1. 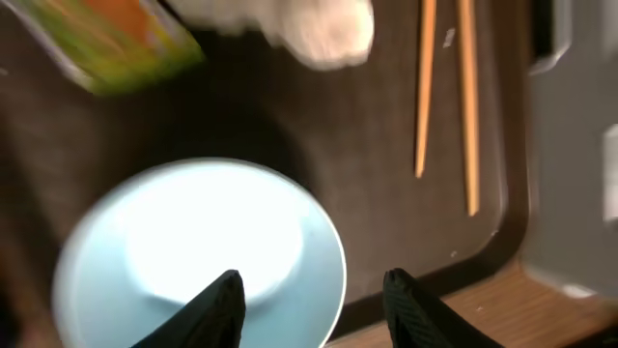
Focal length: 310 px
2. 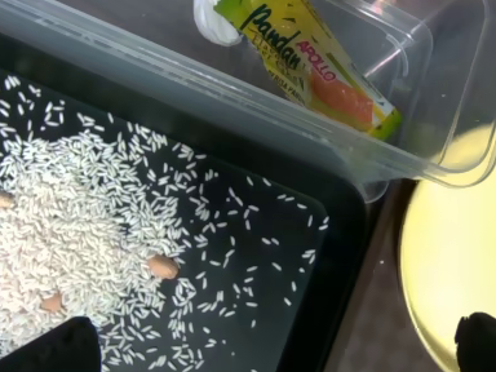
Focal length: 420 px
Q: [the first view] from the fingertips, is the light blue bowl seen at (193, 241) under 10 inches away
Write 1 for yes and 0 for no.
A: 1
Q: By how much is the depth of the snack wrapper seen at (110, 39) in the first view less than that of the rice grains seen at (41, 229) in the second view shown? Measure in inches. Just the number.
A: 4
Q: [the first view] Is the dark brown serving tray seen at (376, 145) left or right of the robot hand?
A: right
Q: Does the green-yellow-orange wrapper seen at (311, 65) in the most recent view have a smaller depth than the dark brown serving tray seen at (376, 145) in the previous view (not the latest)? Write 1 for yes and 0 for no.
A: 0
